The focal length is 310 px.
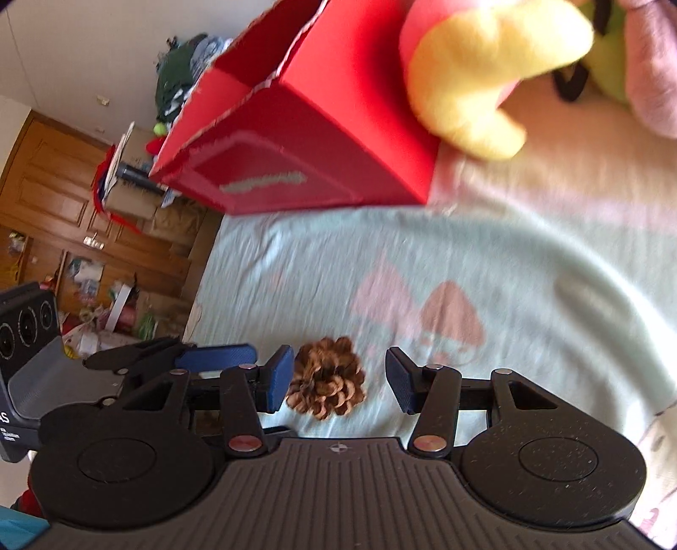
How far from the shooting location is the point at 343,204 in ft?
0.767

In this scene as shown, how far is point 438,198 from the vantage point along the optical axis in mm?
192

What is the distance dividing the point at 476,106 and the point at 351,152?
67 mm

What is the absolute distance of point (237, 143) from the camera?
6.45 inches

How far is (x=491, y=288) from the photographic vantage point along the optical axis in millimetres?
154

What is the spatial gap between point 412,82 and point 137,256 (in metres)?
2.603

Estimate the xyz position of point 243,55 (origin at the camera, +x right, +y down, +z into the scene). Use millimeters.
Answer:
(-118, -271, 308)

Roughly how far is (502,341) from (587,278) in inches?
2.17

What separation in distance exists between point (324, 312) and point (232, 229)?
0.212m

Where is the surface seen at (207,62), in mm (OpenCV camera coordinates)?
(-329, -530, 607)

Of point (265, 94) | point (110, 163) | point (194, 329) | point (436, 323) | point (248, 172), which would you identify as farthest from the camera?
point (110, 163)

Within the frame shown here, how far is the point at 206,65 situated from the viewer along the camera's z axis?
60.5 centimetres

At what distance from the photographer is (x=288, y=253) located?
28.5 cm

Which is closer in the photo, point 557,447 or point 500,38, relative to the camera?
point 557,447

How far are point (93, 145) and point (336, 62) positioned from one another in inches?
107.56

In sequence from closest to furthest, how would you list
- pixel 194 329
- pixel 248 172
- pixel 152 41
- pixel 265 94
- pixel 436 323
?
pixel 265 94, pixel 436 323, pixel 248 172, pixel 194 329, pixel 152 41

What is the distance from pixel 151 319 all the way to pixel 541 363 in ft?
6.947

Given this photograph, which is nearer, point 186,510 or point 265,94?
point 186,510

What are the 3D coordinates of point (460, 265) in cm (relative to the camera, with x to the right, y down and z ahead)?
(6.9, -0.6, 17.0)

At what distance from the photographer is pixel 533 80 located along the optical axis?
0.536 ft

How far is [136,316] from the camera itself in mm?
1874

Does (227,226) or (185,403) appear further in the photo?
(227,226)

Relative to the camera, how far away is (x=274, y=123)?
13.5 cm
